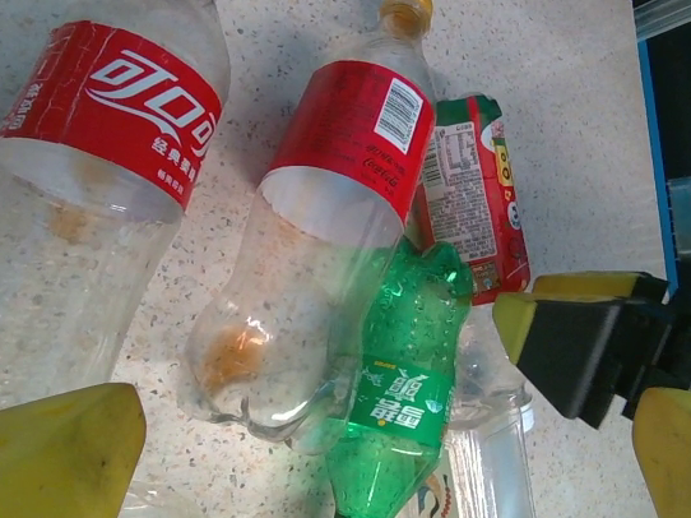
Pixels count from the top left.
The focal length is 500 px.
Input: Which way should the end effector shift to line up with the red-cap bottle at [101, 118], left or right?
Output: Left.
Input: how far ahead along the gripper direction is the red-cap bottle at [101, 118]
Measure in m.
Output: 0.081 meters.
